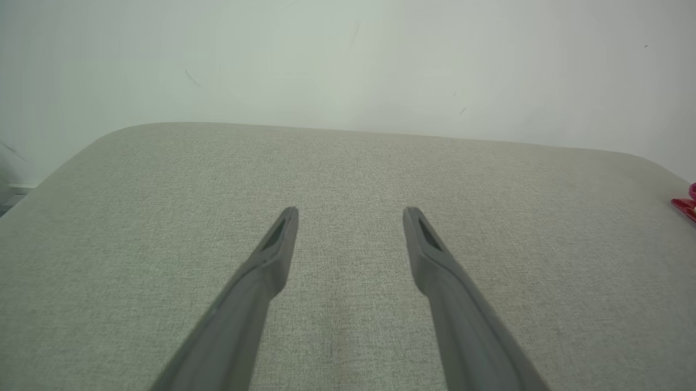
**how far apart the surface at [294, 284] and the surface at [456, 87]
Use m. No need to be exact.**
0.53 m

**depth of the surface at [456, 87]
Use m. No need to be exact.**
0.56 m

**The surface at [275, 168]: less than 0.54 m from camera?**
yes

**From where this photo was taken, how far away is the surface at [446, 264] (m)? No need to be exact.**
0.08 m

